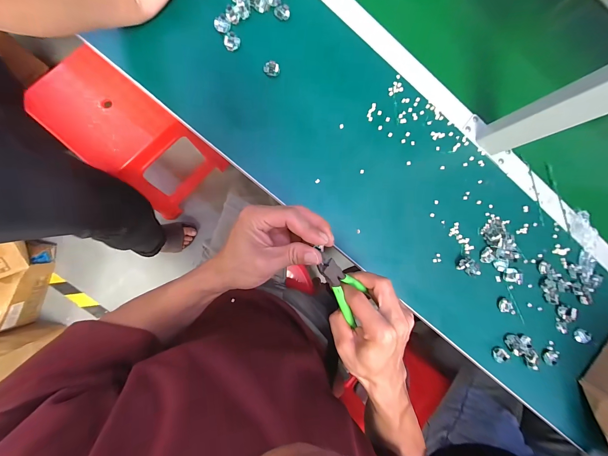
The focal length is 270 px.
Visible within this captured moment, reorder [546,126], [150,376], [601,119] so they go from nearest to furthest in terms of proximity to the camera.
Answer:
[150,376] < [546,126] < [601,119]

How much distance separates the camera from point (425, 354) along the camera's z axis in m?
0.84

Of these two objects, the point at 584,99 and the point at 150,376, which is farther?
the point at 584,99

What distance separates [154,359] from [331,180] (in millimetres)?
339

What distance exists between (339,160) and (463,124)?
231mm

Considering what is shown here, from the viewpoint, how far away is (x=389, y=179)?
43.9 cm

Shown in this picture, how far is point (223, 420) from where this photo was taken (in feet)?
0.68

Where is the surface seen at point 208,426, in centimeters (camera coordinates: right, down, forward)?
(-7.2, 14.9, 19.9)

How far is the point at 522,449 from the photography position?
594 millimetres

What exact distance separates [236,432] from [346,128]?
0.41m

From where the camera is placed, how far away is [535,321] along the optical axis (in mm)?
471

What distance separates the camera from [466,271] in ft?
1.47

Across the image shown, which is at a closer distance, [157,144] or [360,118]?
[360,118]

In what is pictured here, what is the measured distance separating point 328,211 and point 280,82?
21.9 cm

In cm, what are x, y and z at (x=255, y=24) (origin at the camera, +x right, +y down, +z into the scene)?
(-7.4, -31.4, 40.9)

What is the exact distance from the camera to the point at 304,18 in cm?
42.1

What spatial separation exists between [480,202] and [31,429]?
1.896ft

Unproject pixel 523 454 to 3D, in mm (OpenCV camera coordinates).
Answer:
(478, 494, 577)

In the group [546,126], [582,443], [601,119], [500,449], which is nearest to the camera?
[546,126]

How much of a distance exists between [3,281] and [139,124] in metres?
0.66

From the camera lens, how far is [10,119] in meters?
0.43

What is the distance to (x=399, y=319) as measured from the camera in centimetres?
28.4

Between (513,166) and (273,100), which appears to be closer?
(273,100)
